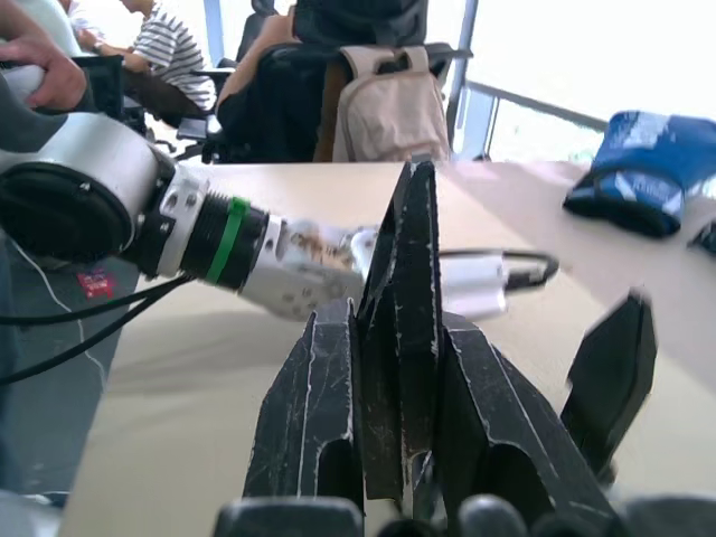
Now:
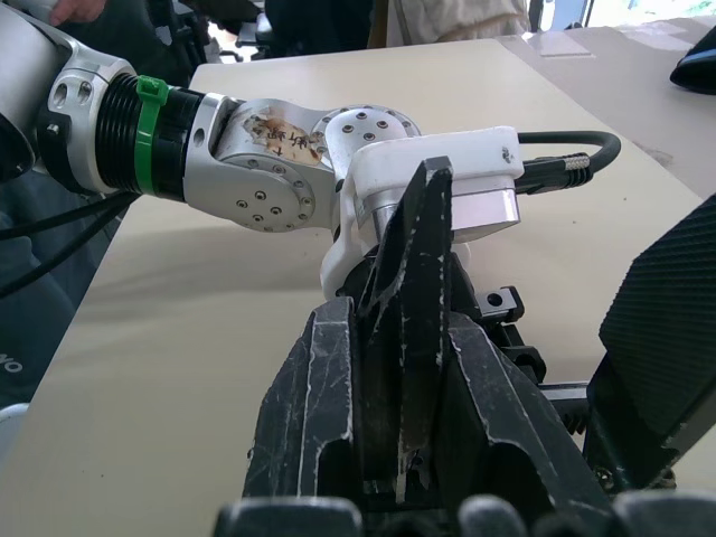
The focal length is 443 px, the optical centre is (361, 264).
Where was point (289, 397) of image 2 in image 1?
on the gripper
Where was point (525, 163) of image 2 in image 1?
[505, 277]
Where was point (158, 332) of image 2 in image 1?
[194, 403]
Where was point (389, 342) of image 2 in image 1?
on the gripper
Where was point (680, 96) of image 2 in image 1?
[571, 220]
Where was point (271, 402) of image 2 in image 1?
on the gripper
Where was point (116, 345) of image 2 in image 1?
[158, 414]
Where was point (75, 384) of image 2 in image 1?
[127, 448]
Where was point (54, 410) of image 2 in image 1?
[112, 471]
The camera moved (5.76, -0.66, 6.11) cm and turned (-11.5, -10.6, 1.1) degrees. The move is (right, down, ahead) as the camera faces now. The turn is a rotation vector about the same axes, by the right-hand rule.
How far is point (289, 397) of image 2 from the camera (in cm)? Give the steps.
Same point in image 1: it moves with the camera, so can't triangulate
Estimated depth ~ 6.4 cm
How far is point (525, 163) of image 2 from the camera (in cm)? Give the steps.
Same point in image 1: (505, 277)
Lens distortion: small
Corrected for the turn = (505, 277) rotated by (11.5, 10.6, -1.1) degrees = (605, 180)
Shift in x = 605 - 525 = 80 px
Pixels from centre = 605 - 361 = 244 px
Depth = (focal length * move right - pixels from centre * move ahead) / shift = (443 * 5.76 - 244 * 6.11) / 80 = (2551.68 - 1490.84) / 80 = 1060.84 / 80 = 13.3 cm
